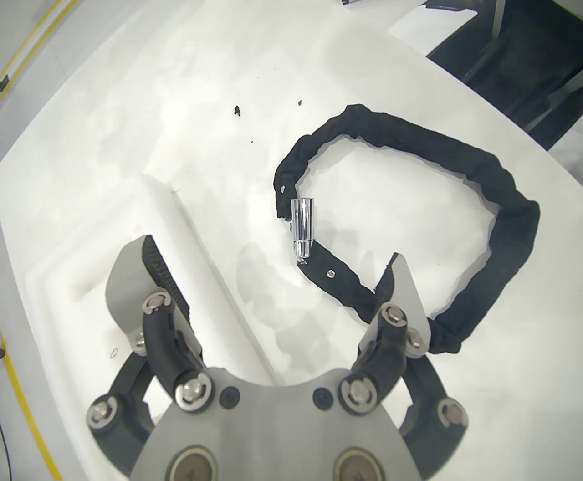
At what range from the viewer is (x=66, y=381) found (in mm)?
223

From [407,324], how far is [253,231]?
17.3 cm

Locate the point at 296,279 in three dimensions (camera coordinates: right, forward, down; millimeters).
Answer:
(17, 212, 34)

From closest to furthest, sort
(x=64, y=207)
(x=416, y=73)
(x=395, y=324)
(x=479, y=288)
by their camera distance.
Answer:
1. (x=395, y=324)
2. (x=479, y=288)
3. (x=416, y=73)
4. (x=64, y=207)

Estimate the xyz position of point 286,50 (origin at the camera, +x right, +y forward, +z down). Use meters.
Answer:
(0.009, 0.254, -0.235)

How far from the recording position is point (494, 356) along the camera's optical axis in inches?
6.44

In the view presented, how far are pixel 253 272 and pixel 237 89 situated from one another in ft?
0.734

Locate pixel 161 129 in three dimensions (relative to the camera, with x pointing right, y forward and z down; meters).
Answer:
(-0.157, 0.282, -0.153)

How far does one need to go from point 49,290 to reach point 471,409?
17.60 inches

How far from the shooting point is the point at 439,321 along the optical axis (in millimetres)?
167

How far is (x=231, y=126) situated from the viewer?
0.841 feet

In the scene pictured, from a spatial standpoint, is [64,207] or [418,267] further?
[64,207]

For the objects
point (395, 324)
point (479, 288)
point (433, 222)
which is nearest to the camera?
point (395, 324)

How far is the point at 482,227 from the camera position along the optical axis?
0.181m

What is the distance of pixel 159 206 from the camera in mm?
220

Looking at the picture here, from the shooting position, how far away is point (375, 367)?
67mm

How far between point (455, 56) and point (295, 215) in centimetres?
60.4

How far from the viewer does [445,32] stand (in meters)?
0.436

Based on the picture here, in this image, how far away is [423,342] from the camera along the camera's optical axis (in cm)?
7.9

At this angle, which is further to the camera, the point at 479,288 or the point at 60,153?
the point at 60,153

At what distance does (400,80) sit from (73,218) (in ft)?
1.449

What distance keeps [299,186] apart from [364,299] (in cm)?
12.5

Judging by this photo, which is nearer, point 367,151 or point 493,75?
point 367,151
